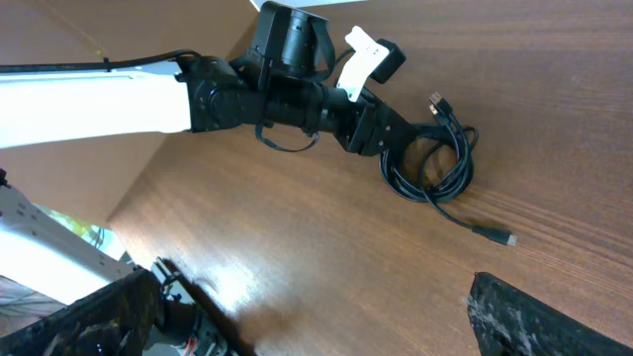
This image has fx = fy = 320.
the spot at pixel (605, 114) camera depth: 37.9 centimeters.
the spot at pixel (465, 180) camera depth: 40.9 centimeters.
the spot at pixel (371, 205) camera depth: 48.8 centimeters.
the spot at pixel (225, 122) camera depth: 31.2 centimeters.
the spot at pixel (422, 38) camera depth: 60.3 centimeters.
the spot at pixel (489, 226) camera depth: 38.6 centimeters.
